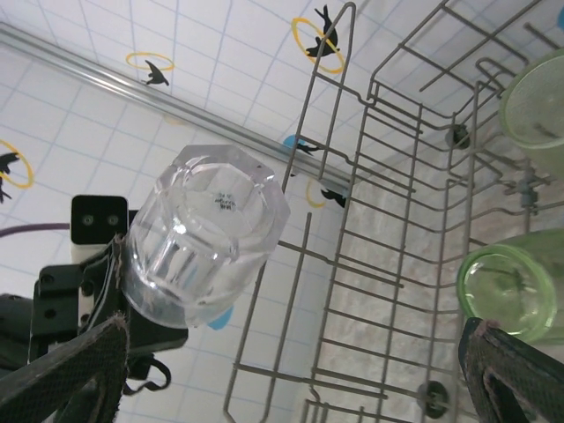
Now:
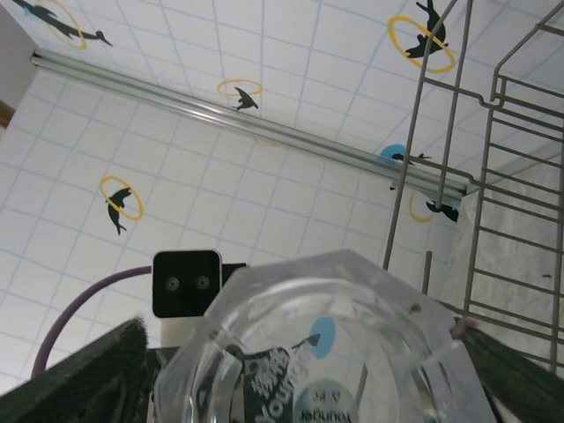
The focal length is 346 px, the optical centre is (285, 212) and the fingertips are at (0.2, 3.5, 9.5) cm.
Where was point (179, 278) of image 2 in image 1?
[93, 216]
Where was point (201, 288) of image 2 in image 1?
[111, 224]
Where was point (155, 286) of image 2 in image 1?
[73, 221]
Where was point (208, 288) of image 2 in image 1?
[117, 224]
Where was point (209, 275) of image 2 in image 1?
[118, 215]
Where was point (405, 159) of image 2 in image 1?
[304, 149]
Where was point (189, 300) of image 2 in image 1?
[100, 233]
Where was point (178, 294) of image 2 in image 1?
[92, 228]
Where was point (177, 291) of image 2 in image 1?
[91, 225]
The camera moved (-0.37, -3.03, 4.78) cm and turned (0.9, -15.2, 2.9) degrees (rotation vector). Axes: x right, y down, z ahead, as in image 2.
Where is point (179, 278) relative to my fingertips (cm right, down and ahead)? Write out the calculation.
Same point in image 1: (93, 216)
Lens distortion: small
With the camera's turn undone = (93, 216) rotated by (-0.9, 15.2, -2.9) degrees = (200, 227)
Disparity in y = 227 - 278 = -51 px
Pixels from centre = 227 - 212 = 15 px
Depth = (focal length * move down - pixels from centre * move ahead) / disparity = (346 * (-3.03) - 15 * 4.78) / (-51) = (-1048.38 - 71.7) / (-51) = -1120.08 / (-51) = 22.0 cm
Right of the camera = (x - centre x) * depth / focal length = (179 - 285) * 22.0 / 346 = -6.7 cm
Down from the camera = (y - centre y) * depth / focal length = (278 - 212) * 22.0 / 346 = 4.2 cm
Offset = (right, down, depth) - fingertips = (-6.7, 4.2, 22.0) - (0.2, 3.5, 9.5) = (-6.9, 0.7, 12.5) cm
Would closing now pinch that exact spot? no
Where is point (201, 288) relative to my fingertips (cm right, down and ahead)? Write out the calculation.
Same point in image 1: (111, 224)
Lens distortion: small
With the camera's turn undone = (111, 224) rotated by (-0.9, 15.2, -2.9) degrees = (215, 234)
Disparity in y = 234 - 288 = -54 px
Pixels from centre = 234 - 212 = 22 px
Depth = (focal length * move down - pixels from centre * move ahead) / disparity = (346 * (-3.03) - 22 * 4.78) / (-54) = (-1048.38 - 105.16) / (-54) = -1153.54 / (-54) = 21.4 cm
Right of the camera = (x - centre x) * depth / focal length = (201 - 285) * 21.4 / 346 = -5.2 cm
Down from the camera = (y - centre y) * depth / focal length = (288 - 212) * 21.4 / 346 = 4.7 cm
Offset = (right, down, depth) - fingertips = (-5.2, 4.7, 21.4) - (0.2, 3.5, 9.5) = (-5.4, 1.2, 11.9) cm
Would closing now pinch that exact spot? no
